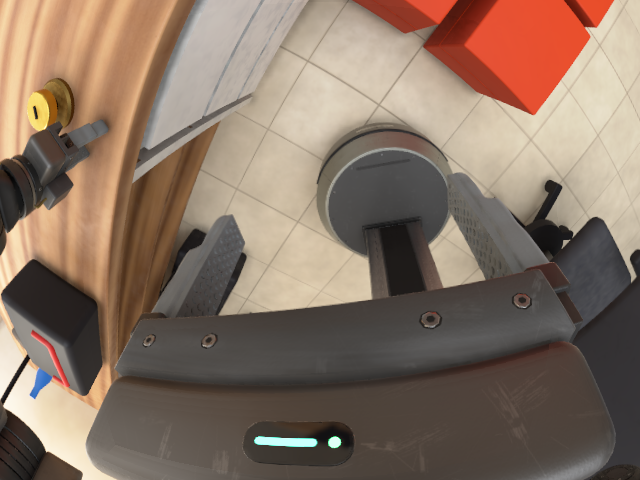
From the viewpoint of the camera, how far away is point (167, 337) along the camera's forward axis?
0.230 feet

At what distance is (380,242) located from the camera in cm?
104.4

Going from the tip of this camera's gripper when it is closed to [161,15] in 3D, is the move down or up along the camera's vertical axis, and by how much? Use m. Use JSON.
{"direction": "up", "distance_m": 0.238}

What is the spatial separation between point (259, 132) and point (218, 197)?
392 mm

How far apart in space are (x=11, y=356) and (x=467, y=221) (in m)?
2.220

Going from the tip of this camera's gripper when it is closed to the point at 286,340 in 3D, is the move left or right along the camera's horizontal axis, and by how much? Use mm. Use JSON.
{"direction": "left", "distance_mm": 17}

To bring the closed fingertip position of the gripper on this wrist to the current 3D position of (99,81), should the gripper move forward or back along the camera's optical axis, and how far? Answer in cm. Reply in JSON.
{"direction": "forward", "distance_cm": 13.1}

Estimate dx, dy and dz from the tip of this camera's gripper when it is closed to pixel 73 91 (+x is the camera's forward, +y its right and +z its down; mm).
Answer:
(135, -354, -192)

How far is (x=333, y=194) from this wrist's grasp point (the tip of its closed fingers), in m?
0.936

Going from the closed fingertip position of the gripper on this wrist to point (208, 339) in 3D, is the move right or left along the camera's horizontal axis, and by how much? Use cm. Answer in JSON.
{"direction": "left", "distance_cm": 3.6}

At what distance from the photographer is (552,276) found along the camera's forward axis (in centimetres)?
6.7

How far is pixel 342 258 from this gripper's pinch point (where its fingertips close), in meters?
1.417

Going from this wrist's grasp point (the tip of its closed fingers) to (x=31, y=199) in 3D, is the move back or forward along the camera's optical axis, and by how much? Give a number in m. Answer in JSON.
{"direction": "forward", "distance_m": 0.057}

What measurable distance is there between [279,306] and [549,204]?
1.612 meters

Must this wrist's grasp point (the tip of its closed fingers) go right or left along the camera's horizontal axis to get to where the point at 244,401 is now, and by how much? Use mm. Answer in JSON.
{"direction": "left", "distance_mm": 24}

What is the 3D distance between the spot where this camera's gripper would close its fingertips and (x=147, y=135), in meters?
0.399

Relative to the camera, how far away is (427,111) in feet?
3.622

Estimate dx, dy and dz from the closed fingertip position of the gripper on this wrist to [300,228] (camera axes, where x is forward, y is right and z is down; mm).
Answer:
(1320, -105, -41)

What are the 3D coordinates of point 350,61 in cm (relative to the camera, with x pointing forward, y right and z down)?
(101.8, 11.7, -68.3)

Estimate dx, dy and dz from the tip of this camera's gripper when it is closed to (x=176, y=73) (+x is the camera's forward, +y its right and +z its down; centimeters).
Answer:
(19.7, -21.1, -21.9)
